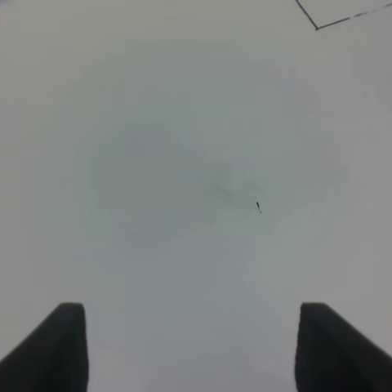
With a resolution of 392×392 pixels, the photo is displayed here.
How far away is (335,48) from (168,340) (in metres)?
0.32

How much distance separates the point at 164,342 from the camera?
34.9 cm

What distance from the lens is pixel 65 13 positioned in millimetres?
560

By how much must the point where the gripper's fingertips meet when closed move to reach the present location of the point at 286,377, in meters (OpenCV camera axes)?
(0.059, 0.088, 0.204)

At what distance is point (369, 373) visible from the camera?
8.9cm

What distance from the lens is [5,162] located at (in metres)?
0.45

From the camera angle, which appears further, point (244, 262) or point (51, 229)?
point (51, 229)

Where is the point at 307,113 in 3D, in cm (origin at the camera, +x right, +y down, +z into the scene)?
(9.9, -7.3, 44.4)

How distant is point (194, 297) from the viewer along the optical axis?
1.196ft

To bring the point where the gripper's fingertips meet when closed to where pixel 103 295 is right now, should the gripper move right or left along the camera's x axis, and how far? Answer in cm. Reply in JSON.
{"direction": "left", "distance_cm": 7.0}

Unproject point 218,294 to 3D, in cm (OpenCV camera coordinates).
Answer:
(1.6, 7.2, 36.3)

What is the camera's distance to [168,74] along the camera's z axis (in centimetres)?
49.0

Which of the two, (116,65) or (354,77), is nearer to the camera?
(354,77)

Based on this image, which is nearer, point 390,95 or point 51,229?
point 51,229

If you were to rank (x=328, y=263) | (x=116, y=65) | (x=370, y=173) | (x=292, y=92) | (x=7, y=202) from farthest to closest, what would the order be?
1. (x=116, y=65)
2. (x=292, y=92)
3. (x=7, y=202)
4. (x=370, y=173)
5. (x=328, y=263)

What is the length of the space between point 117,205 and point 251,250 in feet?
0.39

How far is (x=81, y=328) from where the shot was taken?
4.46 inches

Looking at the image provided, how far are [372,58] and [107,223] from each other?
0.29 metres

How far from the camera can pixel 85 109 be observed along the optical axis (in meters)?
0.48

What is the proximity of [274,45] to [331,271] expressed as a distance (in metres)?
0.24

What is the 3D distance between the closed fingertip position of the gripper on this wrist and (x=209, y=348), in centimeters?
23.2

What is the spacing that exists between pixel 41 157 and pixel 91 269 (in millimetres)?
128

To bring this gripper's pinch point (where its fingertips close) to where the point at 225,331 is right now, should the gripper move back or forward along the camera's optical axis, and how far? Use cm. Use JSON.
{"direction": "forward", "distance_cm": 22.5}

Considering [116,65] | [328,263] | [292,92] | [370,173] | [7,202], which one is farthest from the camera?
[116,65]

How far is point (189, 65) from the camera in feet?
1.62

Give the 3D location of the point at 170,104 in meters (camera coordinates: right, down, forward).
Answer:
(-0.024, -0.087, 0.469)
